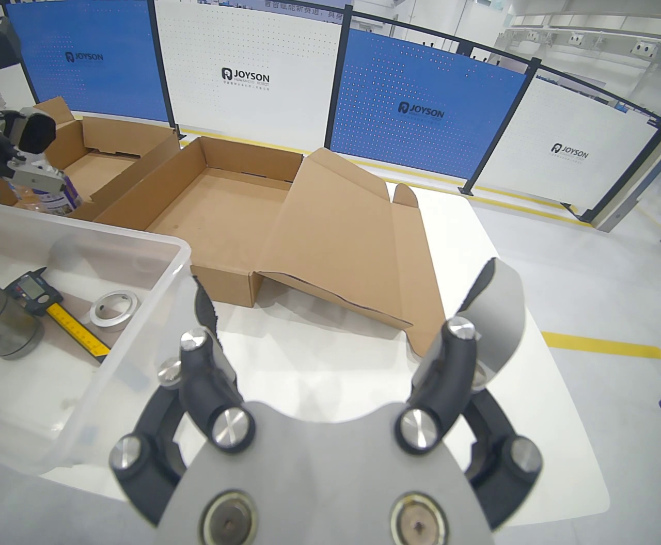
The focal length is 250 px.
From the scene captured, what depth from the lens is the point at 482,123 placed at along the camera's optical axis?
6.780 feet

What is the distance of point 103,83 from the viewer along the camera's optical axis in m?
2.10

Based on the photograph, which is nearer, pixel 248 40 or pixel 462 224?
pixel 462 224

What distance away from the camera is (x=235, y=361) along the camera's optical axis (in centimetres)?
26.7

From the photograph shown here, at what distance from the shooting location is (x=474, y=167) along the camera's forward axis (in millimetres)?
2349

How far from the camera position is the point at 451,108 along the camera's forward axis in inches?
79.57

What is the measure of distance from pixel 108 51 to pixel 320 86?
187.7 cm

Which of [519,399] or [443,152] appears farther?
[443,152]

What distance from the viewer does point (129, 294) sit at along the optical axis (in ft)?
0.93

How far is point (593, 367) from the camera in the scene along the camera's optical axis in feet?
3.95

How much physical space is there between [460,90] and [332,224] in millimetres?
2282

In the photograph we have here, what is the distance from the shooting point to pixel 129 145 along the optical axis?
1.587 ft

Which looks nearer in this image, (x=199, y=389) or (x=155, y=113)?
(x=199, y=389)

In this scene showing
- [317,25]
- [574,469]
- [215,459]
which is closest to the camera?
[215,459]

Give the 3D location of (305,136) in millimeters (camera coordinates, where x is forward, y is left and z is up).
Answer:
(2333, 231, 1191)

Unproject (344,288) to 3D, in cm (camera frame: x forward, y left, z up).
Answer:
(30.6, -1.7, -3.3)

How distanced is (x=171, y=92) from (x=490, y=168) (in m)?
3.05

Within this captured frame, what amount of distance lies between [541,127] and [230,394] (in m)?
2.92

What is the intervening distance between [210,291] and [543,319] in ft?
5.87

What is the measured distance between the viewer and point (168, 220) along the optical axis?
0.39m

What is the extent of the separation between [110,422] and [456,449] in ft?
1.00

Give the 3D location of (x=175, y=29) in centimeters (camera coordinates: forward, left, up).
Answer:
(179.1, 122.4, 183.4)

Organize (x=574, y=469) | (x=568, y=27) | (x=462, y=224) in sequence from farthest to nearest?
1. (x=568, y=27)
2. (x=462, y=224)
3. (x=574, y=469)
